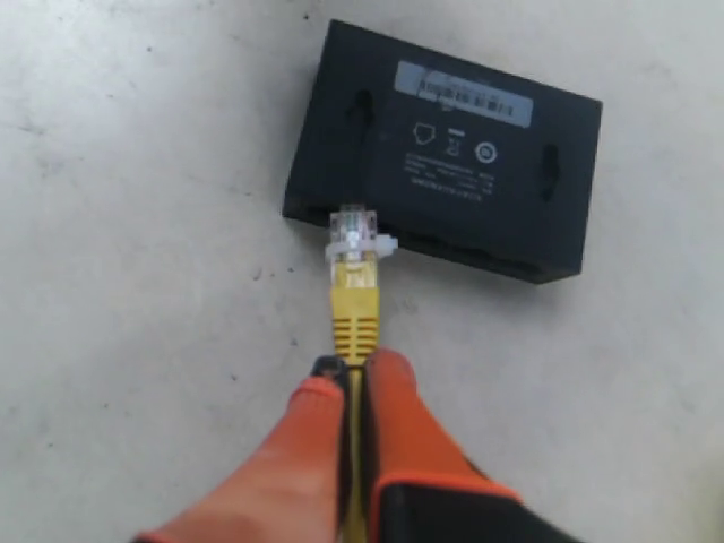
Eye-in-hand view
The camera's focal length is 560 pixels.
| the white label size along longest axis | 3.9 centimetres |
| depth at the black network box | 14.9 centimetres |
| camera-to-white label distance | 15.4 centimetres |
